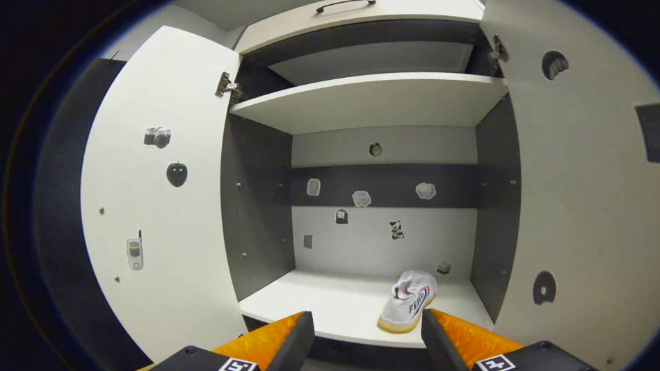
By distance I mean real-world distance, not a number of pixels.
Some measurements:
The straight-line distance between pixel <295, 183> and pixel <402, 209> is 30.9 cm.
The camera is separated from pixel <389, 322> by 26.9 cm.
A string stretched from pixel <389, 322> to pixel <362, 317> would measure 6.8 cm.
The additional distance from the camera to pixel <295, 183>, beyond pixel <402, 209>, is 11.4 cm.
